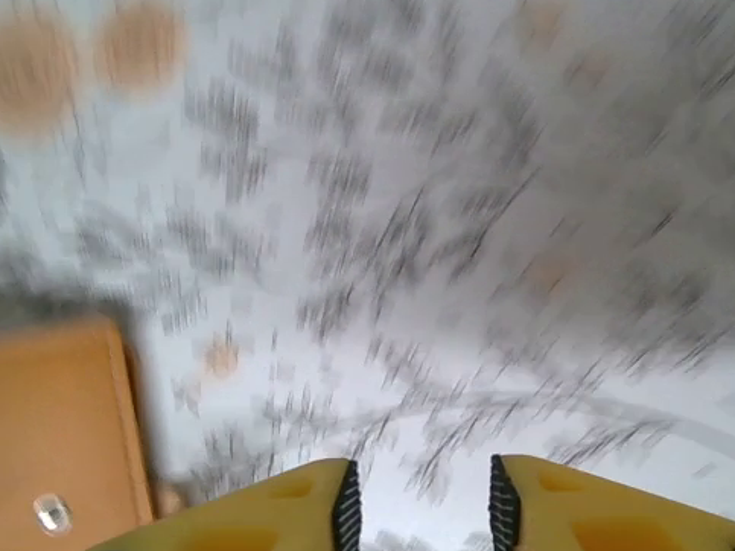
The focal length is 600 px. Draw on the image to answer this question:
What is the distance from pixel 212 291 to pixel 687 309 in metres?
0.133

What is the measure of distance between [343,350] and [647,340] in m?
0.083

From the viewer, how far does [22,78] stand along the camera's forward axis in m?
0.196

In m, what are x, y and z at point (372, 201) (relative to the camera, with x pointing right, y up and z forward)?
(0.001, 0.021, 0.167)

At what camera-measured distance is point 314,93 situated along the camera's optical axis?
0.558 feet

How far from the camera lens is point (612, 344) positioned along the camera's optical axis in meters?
0.151

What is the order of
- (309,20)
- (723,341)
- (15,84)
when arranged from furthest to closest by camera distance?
(15,84)
(309,20)
(723,341)

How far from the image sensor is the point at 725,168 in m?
0.142

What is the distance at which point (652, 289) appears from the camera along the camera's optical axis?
0.148m

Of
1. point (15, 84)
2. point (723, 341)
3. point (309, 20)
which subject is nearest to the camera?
point (723, 341)

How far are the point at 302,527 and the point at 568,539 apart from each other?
30mm

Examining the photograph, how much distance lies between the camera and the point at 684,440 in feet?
0.485

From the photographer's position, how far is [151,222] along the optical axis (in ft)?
0.610

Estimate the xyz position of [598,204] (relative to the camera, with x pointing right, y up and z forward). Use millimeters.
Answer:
(61, 19, 151)

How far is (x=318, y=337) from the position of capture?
173 millimetres

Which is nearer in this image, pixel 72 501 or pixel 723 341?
pixel 723 341

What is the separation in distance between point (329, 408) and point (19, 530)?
10.3 centimetres

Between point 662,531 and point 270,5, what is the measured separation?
0.537 ft

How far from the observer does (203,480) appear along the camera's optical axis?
18.5 cm

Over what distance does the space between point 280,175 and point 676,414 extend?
126 millimetres

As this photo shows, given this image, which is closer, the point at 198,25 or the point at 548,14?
the point at 548,14

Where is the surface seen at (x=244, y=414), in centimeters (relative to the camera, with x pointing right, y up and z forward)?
(-3.6, -4.1, 18.1)

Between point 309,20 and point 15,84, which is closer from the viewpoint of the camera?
point 309,20
